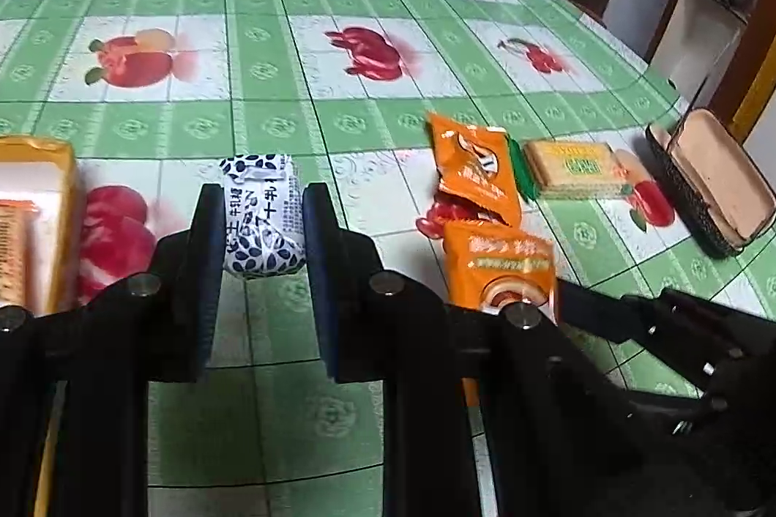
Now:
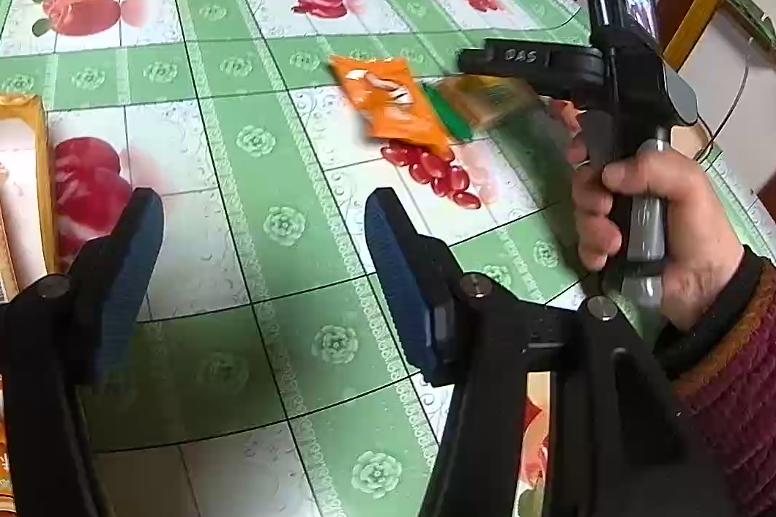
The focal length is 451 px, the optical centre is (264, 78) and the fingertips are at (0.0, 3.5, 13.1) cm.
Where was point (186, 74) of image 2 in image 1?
[227, 132]
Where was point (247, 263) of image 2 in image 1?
[256, 325]
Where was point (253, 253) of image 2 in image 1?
[264, 316]
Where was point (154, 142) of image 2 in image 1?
[184, 197]
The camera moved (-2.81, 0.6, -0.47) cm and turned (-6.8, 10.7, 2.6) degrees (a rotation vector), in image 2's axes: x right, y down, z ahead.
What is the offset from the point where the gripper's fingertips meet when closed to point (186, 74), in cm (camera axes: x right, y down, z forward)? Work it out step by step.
Match in image 1: (227, 132)
Lens distortion: small
Corrected for the turn = (227, 132) rotated by (6.8, -10.7, -2.6) degrees = (142, 83)
Shift in x = 142 - 186 = -44 px
Pixels from centre = 142 - 264 = -122 px
Depth = (focal length * move right - pixels from centre * move ahead) / shift = (451 * (-2.81) - (-122) * (-0.47)) / (-44) = (-1267.31 - 57.34) / (-44) = -1324.65 / (-44) = 30.1 cm
Right of the camera = (x - centre x) * depth / focal length = (186 - 264) * 30.1 / 451 = -5.2 cm
Down from the camera = (y - centre y) * depth / focal length = (74 - 78) * 30.1 / 451 = -0.3 cm
Offset = (right, down, depth) - fingertips = (-5.2, -0.3, 30.1) - (0.0, 3.5, 13.1) = (-5.2, -3.8, 17.0) cm
Is that point where the fingertips would close? no
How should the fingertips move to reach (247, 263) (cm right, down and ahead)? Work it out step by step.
Match in image 1: (256, 325)
Lens distortion: large, but it mostly cancels out here
Corrected for the turn = (256, 325) rotated by (6.8, -10.7, -2.6) degrees = (183, 265)
Shift in x = 183 - 247 = -64 px
Pixels from centre = 183 - 264 = -81 px
Depth = (focal length * move right - pixels from centre * move ahead) / shift = (451 * (-2.81) - (-81) * (-0.47)) / (-64) = (-1267.31 - 38.07) / (-64) = -1305.38 / (-64) = 20.4 cm
Right of the camera: about -0.8 cm
Down from the camera: about 8.9 cm
Offset = (right, down, depth) - fingertips = (-0.8, 8.9, 20.4) - (0.0, 3.5, 13.1) = (-0.8, 5.4, 7.3) cm
Is that point where the fingertips would close? no
